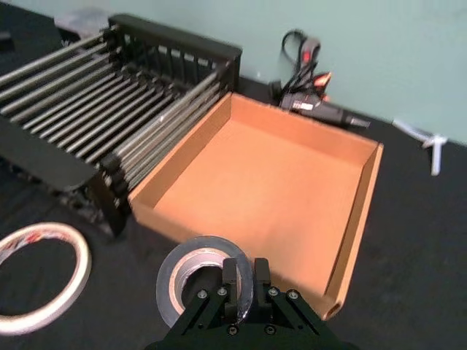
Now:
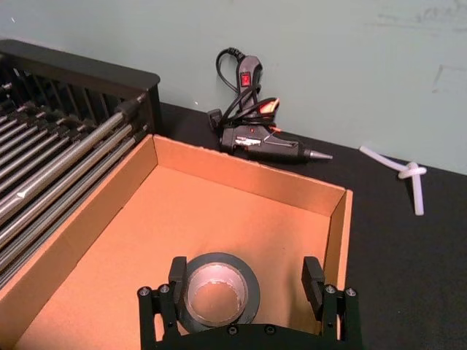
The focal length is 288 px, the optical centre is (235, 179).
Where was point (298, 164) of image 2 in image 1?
[340, 127]
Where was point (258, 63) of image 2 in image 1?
[318, 44]
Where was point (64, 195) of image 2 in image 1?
[176, 127]
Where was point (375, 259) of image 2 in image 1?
[393, 200]
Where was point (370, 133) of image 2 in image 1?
[403, 109]
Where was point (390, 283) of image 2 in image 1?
[402, 216]
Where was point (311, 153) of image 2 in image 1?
[352, 119]
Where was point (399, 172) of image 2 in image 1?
[423, 143]
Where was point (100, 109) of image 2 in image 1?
[189, 72]
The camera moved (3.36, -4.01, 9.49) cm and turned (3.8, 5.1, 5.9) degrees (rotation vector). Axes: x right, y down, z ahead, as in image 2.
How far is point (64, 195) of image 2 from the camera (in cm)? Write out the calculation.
Match in image 1: (176, 127)
Lens distortion: small
Without the rotation = (176, 127) rotated by (-3.8, -5.1, -5.9) degrees = (145, 153)
Parallax in x = 145 - 64 = 81 px
Pixels from centre = 145 - 235 = -90 px
Depth = (focal length · move right - pixels from centre · move ahead) / parallax = (288 · 3.36 - (-90) · 9.49) / 81 = (967.68 - (-854.1)) / 81 = 1821.78 / 81 = 22.5 cm
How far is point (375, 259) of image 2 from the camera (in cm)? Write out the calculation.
Match in image 1: (393, 200)
Lens distortion: small
Without the rotation = (393, 200) rotated by (-3.8, -5.1, -5.9) degrees = (364, 203)
Parallax in y = 203 - 259 = -56 px
Pixels from centre = 203 - 179 = 24 px
Depth = (focal length · move down - pixels from centre · move ahead) / parallax = (288 · (-4.01) - 24 · 9.49) / (-56) = (-1154.88 - 227.76) / (-56) = -1382.64 / (-56) = 24.7 cm
